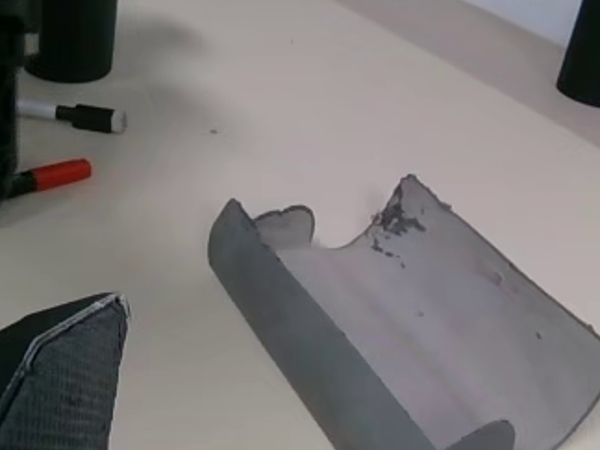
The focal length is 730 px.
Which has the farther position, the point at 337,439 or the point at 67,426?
the point at 337,439

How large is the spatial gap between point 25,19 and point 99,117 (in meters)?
0.126

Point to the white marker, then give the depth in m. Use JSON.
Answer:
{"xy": [71, 113], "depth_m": 0.434}

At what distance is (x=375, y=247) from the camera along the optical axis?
382 millimetres

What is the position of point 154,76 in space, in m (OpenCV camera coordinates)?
(-0.102, -0.104, 0.525)

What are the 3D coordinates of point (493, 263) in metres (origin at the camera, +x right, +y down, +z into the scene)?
(0.090, 0.018, 0.336)

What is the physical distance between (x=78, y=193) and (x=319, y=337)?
0.173m

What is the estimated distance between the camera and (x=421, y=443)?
0.780 ft

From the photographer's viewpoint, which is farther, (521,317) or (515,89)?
(515,89)

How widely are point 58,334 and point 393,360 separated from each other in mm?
248

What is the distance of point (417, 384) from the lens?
30.1 cm

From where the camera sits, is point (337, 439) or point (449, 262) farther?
point (449, 262)

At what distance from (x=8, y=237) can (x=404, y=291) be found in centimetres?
19.1

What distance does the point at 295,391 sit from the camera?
0.291 metres

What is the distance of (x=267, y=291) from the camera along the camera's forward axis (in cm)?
30.7

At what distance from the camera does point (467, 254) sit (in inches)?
13.71

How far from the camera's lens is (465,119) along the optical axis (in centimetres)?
56.5

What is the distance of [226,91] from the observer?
20.67 inches
